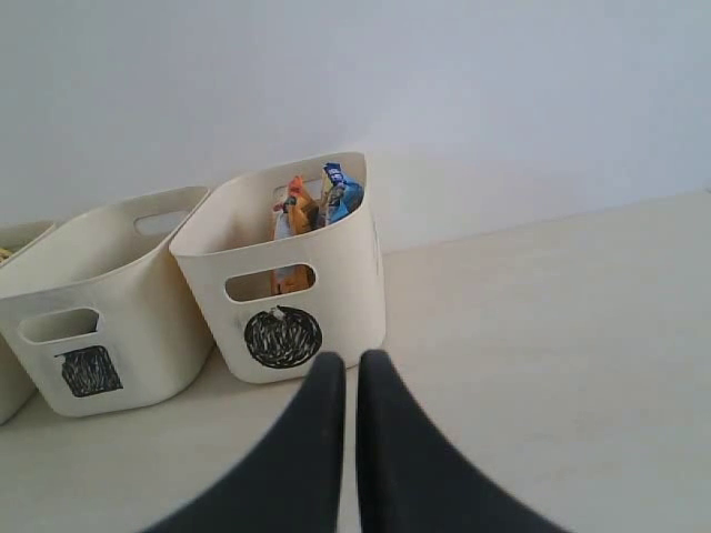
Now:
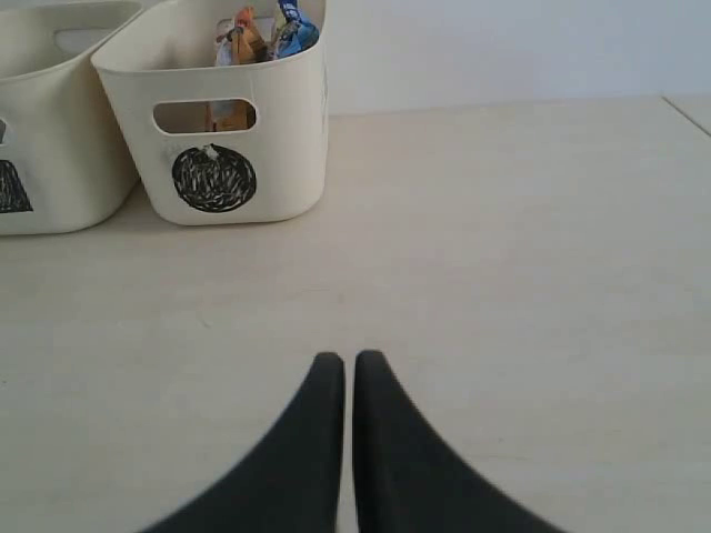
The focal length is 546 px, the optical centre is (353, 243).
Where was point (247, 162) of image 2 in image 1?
[311, 317]
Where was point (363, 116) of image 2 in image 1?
[415, 250]
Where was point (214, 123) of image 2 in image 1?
[279, 284]
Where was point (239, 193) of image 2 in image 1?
[307, 347]
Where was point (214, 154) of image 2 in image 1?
[281, 315]
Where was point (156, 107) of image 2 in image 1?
[227, 281]
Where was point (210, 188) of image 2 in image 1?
[280, 346]
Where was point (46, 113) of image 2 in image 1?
[133, 300]
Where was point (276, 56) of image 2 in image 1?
[327, 219]
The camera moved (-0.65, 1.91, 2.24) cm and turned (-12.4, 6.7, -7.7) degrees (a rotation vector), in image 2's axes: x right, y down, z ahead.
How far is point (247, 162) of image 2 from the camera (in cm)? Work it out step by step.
Same point in image 1: (311, 317)
Lens distortion: small
Without the rotation = (311, 317) rotated by (12.4, -6.7, 7.7) degrees = (244, 188)
Disparity in y = 188 − 162 = 26 px
Pixels from centre = 188 − 243 = -55 px
Depth = (focal length × move down − pixels from centre × move ahead) / disparity = (546 × 1.91 − (-55) × 2.24) / 26 = (1042.86 − (-123.2)) / 26 = 1166.06 / 26 = 44.8 cm
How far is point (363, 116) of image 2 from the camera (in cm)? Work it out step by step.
Same point in image 1: (415, 250)
Lens distortion: small
Without the rotation = (415, 250) rotated by (12.4, -6.7, 7.7) degrees = (358, 135)
Disparity in y = 135 − 116 = 19 px
Pixels from centre = 135 − 243 = -108 px
Depth = (focal length × move down − pixels from centre × move ahead) / disparity = (546 × 1.91 − (-108) × 2.24) / 19 = (1042.86 − (-241.92)) / 19 = 1284.78 / 19 = 67.6 cm
